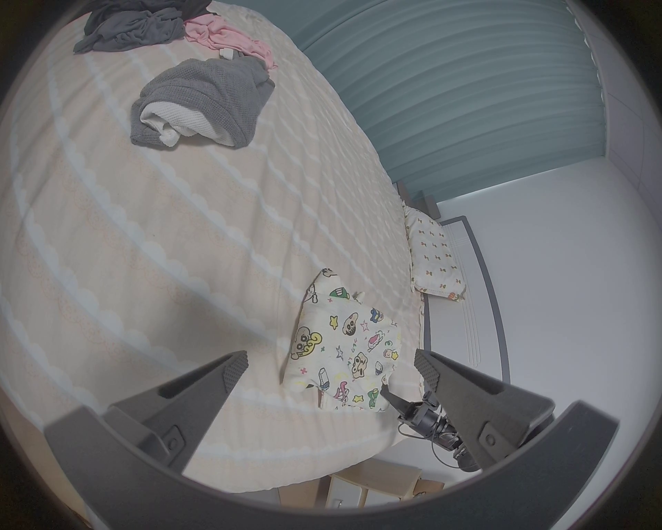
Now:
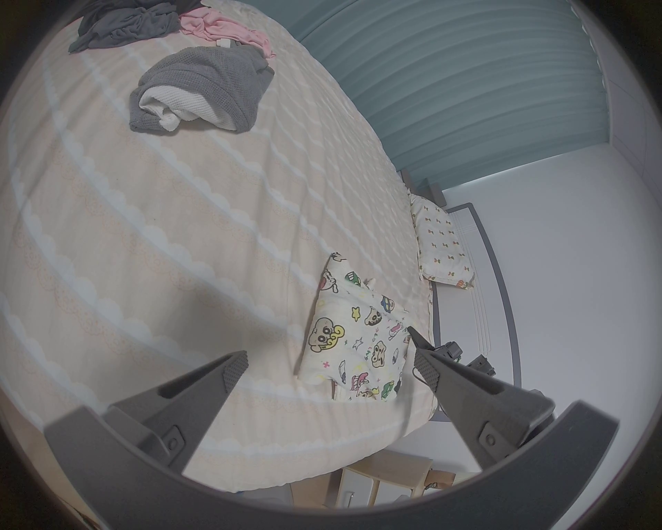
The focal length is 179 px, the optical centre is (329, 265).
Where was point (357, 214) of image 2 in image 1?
[350, 228]
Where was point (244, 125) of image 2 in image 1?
[242, 141]
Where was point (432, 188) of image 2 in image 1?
[426, 200]
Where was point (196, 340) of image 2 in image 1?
[191, 351]
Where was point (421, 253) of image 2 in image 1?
[414, 265]
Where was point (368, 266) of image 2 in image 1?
[359, 280]
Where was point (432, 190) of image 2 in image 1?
[427, 202]
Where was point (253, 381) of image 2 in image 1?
[244, 390]
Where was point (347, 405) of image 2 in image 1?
[334, 415]
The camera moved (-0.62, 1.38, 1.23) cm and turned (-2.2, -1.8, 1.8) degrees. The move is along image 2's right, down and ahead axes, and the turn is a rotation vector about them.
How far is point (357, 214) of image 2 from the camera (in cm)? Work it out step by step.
Match in image 1: (350, 228)
Lens distortion: small
With the camera's turn undone = (350, 228) rotated by (2.2, 1.8, -1.8) degrees = (355, 220)
Disparity in y = 220 - 214 = 6 px, too small to triangulate
Depth by eye ≈ 43.6 cm
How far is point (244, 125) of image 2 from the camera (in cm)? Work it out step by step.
Match in image 1: (242, 141)
Lens distortion: too large to triangulate
Depth by eye ≈ 20.8 cm
